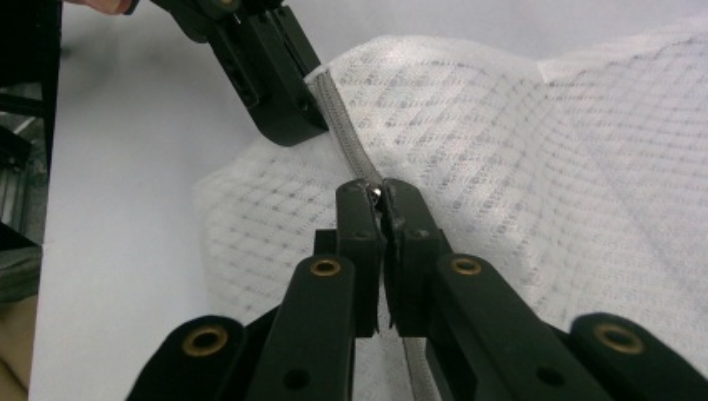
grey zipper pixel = x=343, y=137
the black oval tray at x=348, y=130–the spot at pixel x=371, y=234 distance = black oval tray not found
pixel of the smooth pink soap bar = no smooth pink soap bar in this image
